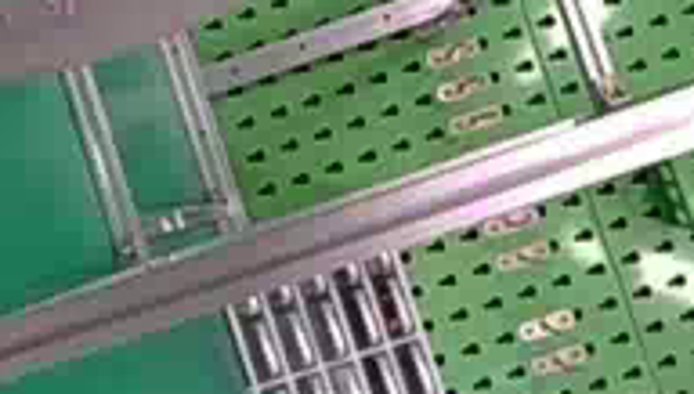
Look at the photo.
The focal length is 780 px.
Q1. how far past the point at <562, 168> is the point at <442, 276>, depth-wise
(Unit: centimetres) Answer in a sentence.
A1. The point at <442, 276> sits 83.9 cm further back.

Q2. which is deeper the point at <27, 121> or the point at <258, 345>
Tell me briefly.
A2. The point at <258, 345>, by depth.

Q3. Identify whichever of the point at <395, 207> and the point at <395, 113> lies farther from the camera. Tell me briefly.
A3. Looks like the point at <395, 113>.

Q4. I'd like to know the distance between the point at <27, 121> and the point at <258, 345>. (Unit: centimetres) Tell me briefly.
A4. 47.7 cm

